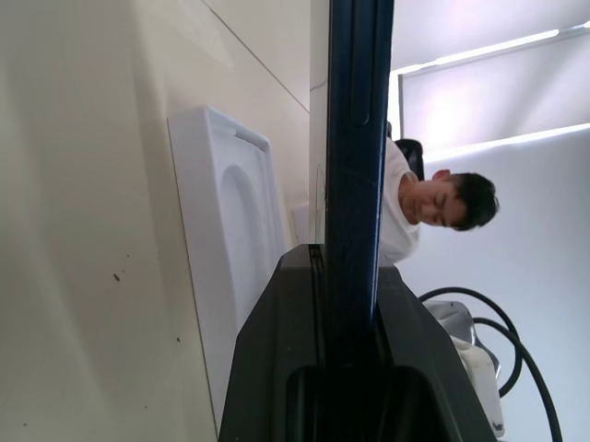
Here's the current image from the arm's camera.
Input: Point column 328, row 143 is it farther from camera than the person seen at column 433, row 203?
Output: No.
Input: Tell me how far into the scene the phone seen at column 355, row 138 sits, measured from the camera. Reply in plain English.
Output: Estimated at 0.059 metres.
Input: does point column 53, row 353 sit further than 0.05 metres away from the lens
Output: Yes.
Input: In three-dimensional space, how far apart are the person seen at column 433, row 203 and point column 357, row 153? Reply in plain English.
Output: That's roughly 1.037 metres.
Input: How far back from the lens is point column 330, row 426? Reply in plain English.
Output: I'd estimate 0.064 metres.
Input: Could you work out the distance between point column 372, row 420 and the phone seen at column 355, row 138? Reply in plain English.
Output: Approximately 0.049 metres.
